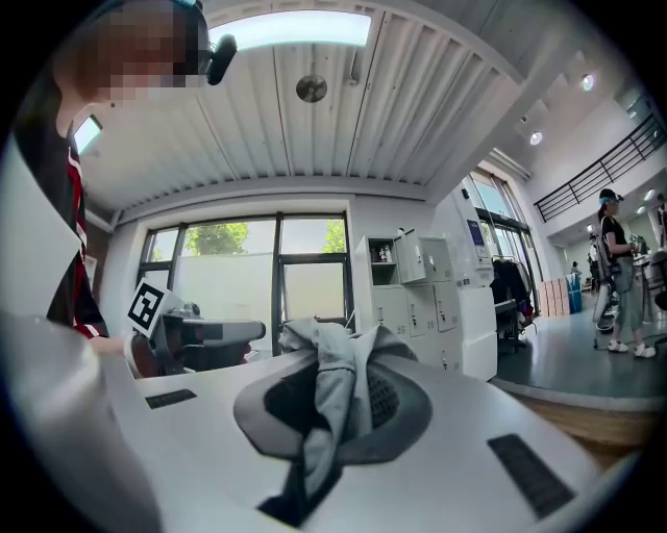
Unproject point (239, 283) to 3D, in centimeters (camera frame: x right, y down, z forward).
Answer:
(-131.3, 20.1, 195.9)

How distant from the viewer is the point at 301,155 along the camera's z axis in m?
1.69

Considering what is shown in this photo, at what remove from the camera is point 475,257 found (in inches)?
84.63

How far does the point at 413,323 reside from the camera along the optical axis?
127.6 cm

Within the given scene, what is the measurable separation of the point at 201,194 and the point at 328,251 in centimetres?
210.1

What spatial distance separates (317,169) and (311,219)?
730mm

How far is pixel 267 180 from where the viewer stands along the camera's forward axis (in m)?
1.93

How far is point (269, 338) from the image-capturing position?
1.83 meters

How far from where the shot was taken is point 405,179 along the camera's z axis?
216.7cm

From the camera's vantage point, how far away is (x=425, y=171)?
77.39 inches

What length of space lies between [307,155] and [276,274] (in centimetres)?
156.0

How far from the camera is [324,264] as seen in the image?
7.235 ft

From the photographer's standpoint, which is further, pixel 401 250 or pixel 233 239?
pixel 233 239

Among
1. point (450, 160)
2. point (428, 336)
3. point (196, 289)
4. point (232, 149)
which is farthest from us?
point (196, 289)

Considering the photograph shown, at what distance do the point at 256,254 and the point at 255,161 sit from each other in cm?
124.2

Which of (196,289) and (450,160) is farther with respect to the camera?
(196,289)

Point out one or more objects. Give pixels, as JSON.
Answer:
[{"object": "cloth", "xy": [334, 401]}]

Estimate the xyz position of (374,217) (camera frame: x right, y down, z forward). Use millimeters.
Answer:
(542, -723, 2110)
